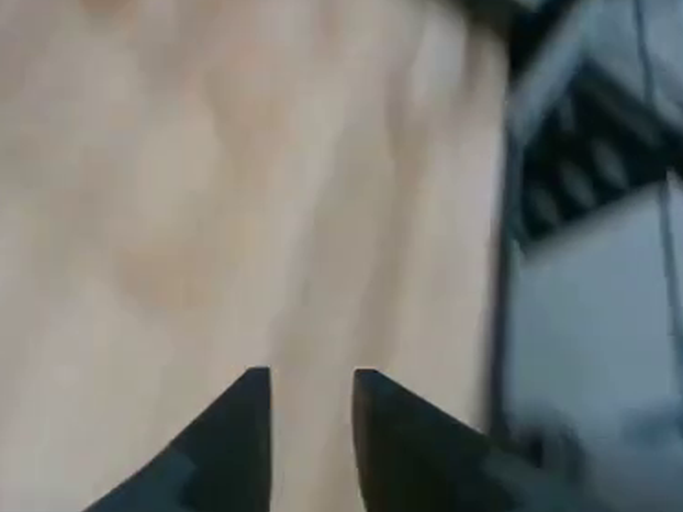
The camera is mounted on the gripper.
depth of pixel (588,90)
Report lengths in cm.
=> 63.8 cm
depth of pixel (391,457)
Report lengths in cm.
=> 8.2 cm
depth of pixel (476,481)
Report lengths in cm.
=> 6.6 cm
